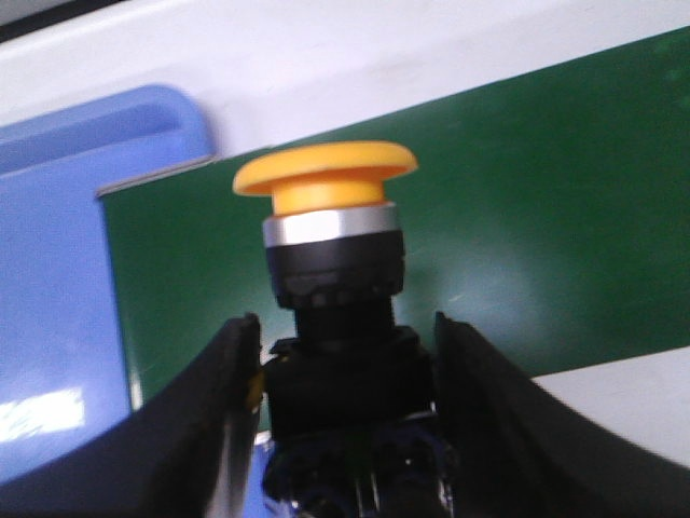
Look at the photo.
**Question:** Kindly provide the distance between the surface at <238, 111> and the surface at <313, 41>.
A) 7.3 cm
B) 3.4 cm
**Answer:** A

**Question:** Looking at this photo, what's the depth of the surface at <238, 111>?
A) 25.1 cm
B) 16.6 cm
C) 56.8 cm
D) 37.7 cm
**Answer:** D

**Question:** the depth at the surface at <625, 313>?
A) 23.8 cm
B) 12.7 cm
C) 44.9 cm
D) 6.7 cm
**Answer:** A

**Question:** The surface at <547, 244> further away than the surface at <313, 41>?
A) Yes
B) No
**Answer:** B

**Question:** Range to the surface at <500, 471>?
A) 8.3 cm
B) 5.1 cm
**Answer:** A

